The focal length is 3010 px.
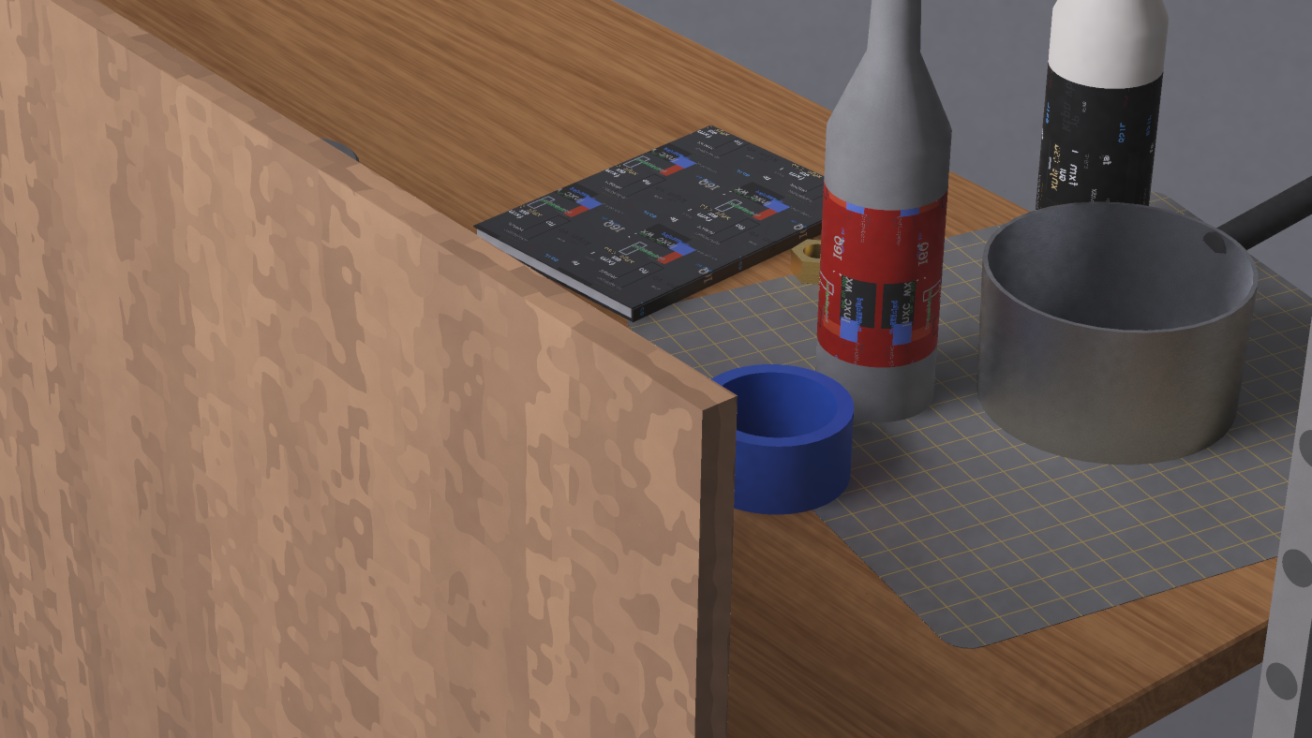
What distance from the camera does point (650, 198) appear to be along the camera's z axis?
212.0 centimetres

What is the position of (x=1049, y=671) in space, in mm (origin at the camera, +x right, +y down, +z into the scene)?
(217, 167, 1661)

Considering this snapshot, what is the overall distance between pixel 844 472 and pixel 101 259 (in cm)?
45.7

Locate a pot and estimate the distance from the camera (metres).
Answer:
[1121, 287], 1.965 metres

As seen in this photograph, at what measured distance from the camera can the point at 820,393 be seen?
1.83 metres

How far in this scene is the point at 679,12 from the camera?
13.024 feet

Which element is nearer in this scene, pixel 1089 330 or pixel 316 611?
pixel 316 611

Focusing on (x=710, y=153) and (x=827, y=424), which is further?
(x=710, y=153)

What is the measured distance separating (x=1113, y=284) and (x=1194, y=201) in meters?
1.59

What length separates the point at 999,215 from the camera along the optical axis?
6.981 ft

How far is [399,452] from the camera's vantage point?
4.977 ft

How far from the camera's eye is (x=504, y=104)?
2.27 metres

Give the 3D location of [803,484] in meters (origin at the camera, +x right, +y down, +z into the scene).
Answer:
(0.088, 0.069, 1.785)

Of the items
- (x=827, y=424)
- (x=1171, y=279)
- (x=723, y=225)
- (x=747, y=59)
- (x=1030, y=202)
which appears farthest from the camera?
(x=747, y=59)

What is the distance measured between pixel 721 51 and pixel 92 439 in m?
2.15

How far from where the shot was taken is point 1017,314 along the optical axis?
1.83 metres

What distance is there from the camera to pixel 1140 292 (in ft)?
6.44

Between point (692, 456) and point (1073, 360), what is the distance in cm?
55.6
